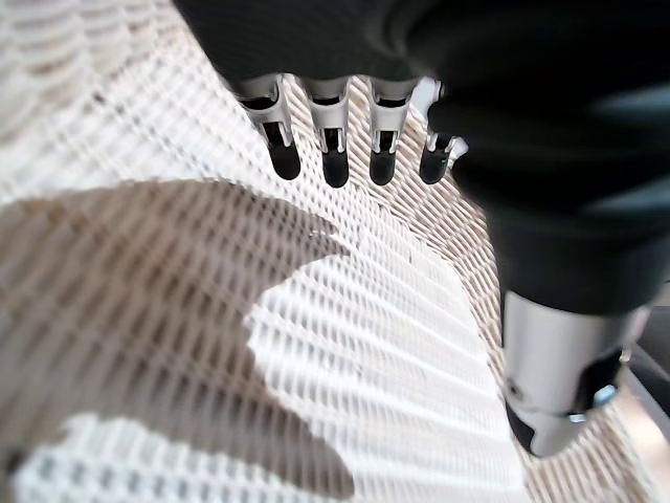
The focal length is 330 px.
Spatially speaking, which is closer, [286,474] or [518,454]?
[286,474]

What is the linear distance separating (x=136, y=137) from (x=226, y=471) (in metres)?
0.125

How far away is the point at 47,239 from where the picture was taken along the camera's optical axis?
0.092 metres

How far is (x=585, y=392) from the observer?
0.224 ft

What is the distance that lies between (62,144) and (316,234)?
0.112 metres

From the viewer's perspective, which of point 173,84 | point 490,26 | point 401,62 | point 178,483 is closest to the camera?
point 490,26

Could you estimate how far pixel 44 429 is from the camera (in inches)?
2.89

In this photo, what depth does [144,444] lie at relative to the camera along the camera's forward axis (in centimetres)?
8.5

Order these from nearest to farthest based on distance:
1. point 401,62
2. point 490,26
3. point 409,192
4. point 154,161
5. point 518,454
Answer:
point 490,26
point 401,62
point 154,161
point 518,454
point 409,192

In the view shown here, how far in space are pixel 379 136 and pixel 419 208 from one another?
0.142 m

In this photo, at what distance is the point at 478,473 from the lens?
0.582ft

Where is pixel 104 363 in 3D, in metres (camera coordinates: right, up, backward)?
(-0.063, -0.025, -0.087)

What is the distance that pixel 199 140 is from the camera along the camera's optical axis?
0.154 metres

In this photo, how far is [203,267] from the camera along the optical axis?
123mm

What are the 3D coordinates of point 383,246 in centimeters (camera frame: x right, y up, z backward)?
(2.9, 1.7, -23.0)

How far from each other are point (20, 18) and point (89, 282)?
0.256 feet

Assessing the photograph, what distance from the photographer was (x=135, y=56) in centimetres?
14.8

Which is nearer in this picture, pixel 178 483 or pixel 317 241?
pixel 178 483

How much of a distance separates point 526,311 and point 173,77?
0.185 m

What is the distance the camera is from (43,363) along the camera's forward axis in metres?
0.079

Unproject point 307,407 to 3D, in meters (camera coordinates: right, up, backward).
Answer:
(-0.013, -0.052, -0.124)

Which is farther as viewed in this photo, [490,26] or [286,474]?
[286,474]

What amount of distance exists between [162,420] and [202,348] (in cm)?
2.4
